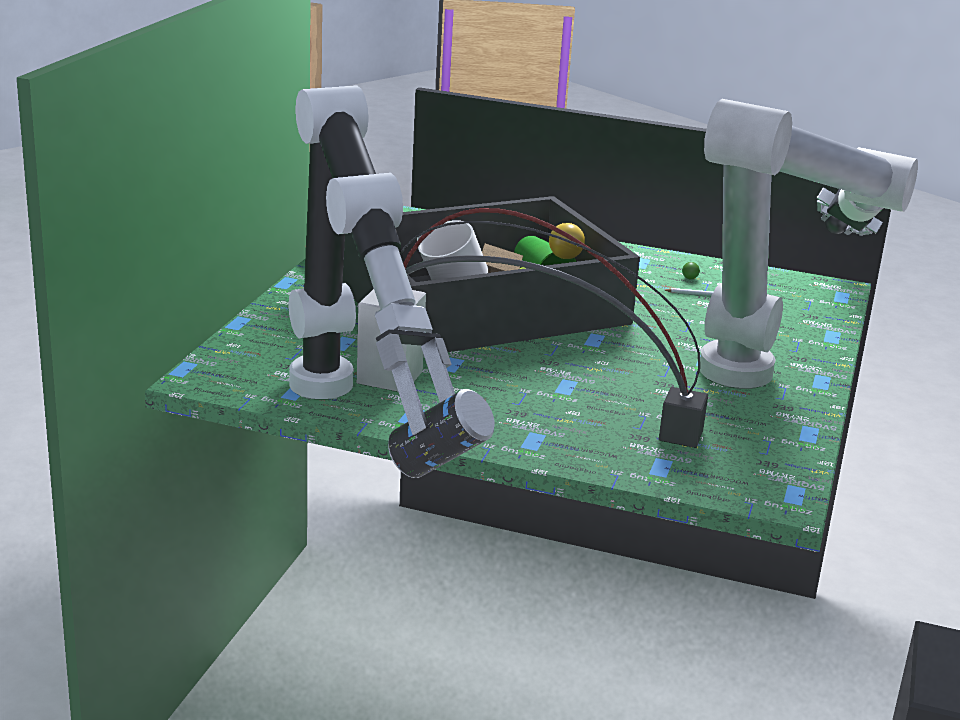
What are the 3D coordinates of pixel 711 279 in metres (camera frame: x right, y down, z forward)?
(0.414, -0.144, 2.558)

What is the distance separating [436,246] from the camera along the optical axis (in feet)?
7.520

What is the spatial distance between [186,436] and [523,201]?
28.67 inches

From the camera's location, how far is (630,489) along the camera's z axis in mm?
1884

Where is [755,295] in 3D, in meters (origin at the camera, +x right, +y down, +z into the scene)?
(0.405, -0.095, 2.104)

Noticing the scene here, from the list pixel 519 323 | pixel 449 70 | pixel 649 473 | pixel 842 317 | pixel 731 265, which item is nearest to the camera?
pixel 649 473

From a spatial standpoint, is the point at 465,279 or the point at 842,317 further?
the point at 842,317

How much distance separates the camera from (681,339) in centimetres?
232.0

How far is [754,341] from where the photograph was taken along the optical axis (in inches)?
84.16

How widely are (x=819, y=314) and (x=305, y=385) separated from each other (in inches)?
36.47

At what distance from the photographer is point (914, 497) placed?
11.788 feet

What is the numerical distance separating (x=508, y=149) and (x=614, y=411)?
3.372ft

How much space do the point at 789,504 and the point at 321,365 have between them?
26.83 inches

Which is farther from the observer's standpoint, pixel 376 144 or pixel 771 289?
pixel 376 144

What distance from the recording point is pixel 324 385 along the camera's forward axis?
204.5 centimetres

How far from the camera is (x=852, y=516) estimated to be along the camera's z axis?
3493 mm

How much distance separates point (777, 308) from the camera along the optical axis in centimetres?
215.2

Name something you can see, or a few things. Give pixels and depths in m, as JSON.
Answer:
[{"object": "ball", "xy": [690, 270], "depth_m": 2.533}]
